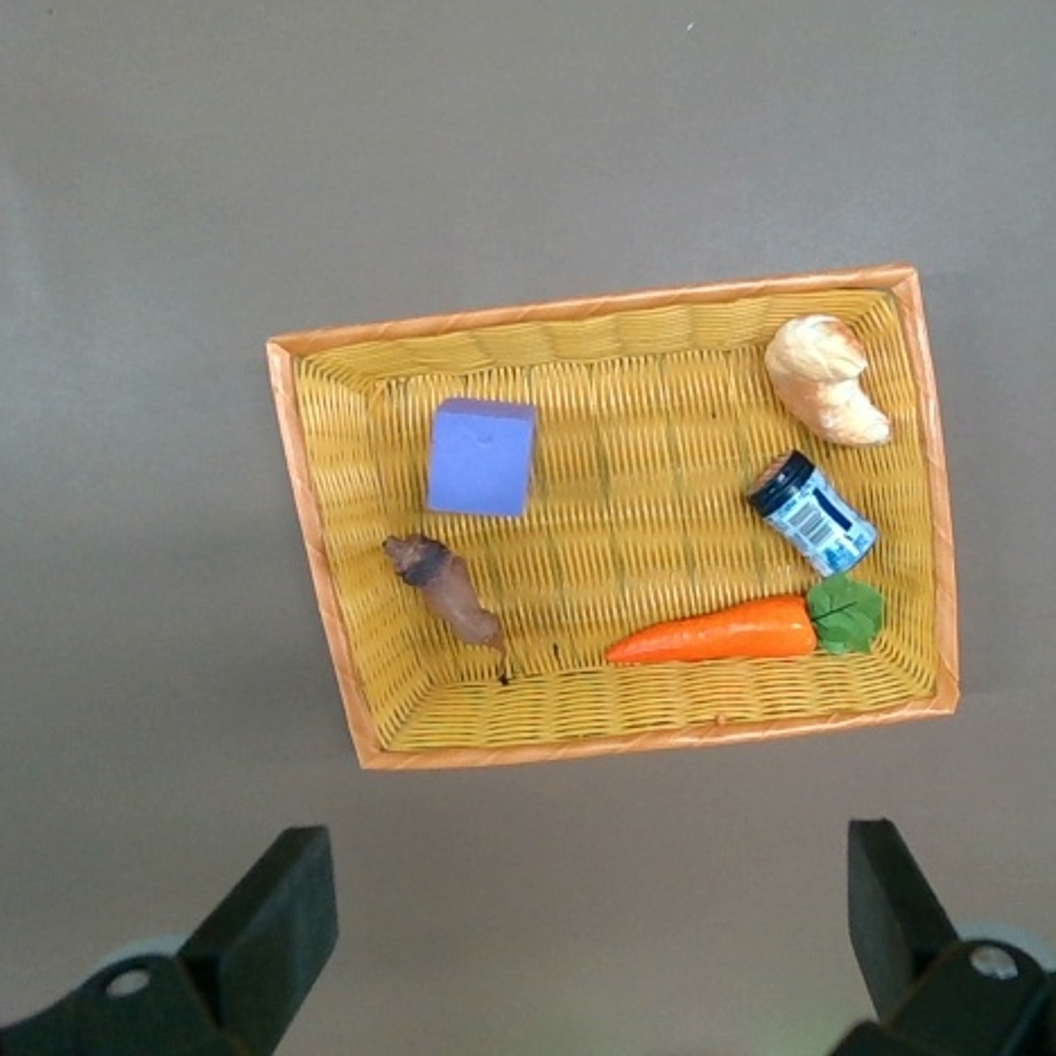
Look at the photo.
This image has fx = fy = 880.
- viewer distance to the carrot (cm): 58.1
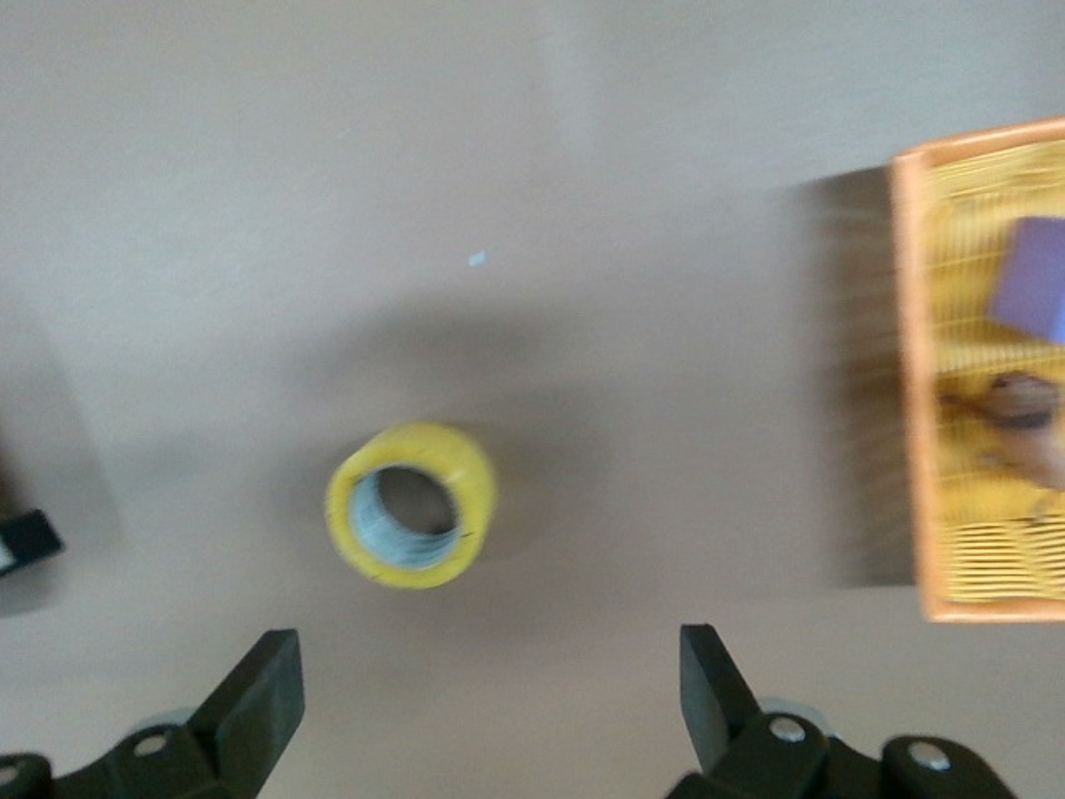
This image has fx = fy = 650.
- viewer distance to the tape at (x=396, y=556) (cm): 47.3
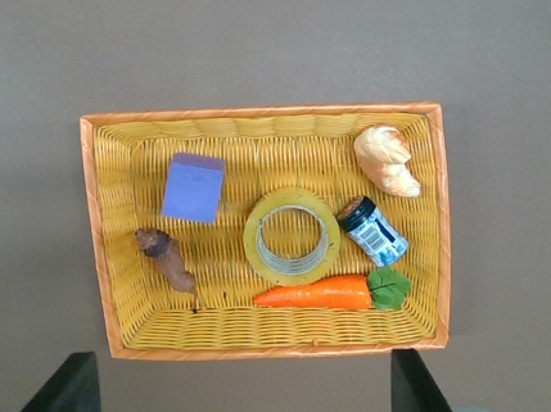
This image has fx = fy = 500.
- viewer distance to the carrot at (x=343, y=290) (cm): 59.4
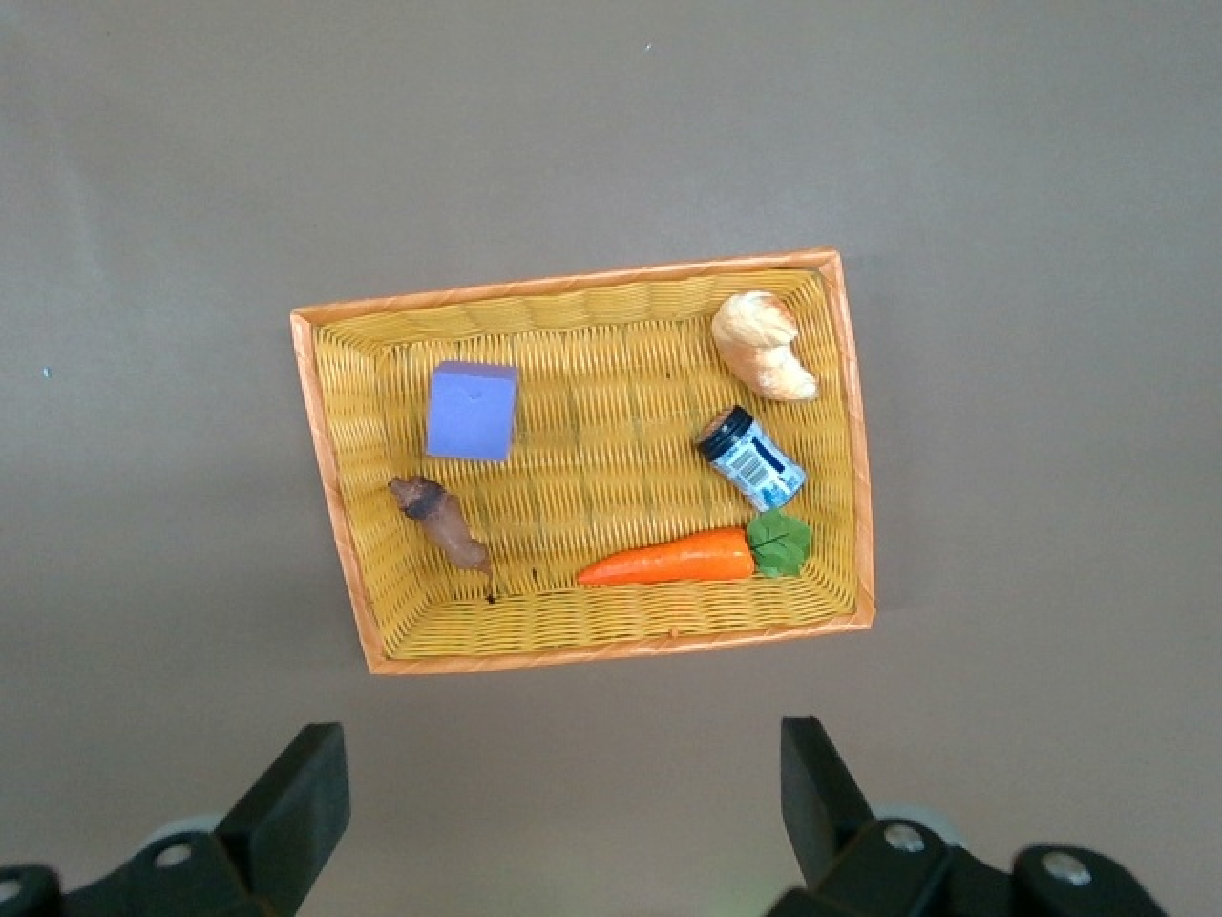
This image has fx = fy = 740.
- viewer distance to the yellow woven tray (cm): 60.5
